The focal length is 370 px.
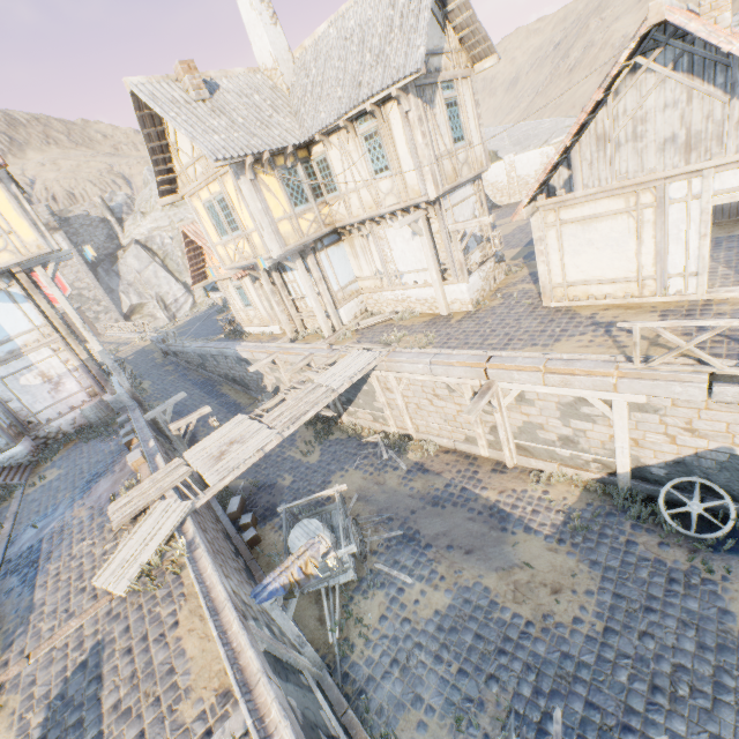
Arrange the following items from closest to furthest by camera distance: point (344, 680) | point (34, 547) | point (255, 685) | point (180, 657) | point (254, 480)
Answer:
point (255, 685)
point (180, 657)
point (344, 680)
point (34, 547)
point (254, 480)

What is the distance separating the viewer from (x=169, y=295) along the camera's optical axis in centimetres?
4797

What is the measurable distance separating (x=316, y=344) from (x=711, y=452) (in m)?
12.0

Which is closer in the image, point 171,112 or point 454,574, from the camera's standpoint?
point 454,574

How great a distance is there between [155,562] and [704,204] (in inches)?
544

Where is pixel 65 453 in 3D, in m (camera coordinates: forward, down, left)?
(14.91, 3.38, 12.27)

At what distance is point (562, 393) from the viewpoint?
28.0 feet

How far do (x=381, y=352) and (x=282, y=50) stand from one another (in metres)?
11.7

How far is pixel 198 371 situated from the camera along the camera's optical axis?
24.9m

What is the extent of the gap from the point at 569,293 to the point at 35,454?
20.6 m

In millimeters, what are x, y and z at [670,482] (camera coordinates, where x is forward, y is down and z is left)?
(8039, 2449, -6544)

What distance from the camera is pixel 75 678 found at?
19.5 feet

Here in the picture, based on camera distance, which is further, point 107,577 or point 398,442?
point 398,442

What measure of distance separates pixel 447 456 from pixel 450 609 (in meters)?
4.73

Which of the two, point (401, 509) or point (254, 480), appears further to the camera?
point (254, 480)

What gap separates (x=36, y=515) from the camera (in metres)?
11.2

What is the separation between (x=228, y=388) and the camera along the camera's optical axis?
22422mm

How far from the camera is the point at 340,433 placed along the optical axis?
1534 centimetres

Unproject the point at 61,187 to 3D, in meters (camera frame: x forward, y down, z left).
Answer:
(69.12, -34.02, 57.57)

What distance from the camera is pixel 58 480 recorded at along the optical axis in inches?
504

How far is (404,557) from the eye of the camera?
31.1ft

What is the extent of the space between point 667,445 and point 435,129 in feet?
34.0

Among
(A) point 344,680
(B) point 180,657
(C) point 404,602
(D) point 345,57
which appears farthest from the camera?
(D) point 345,57
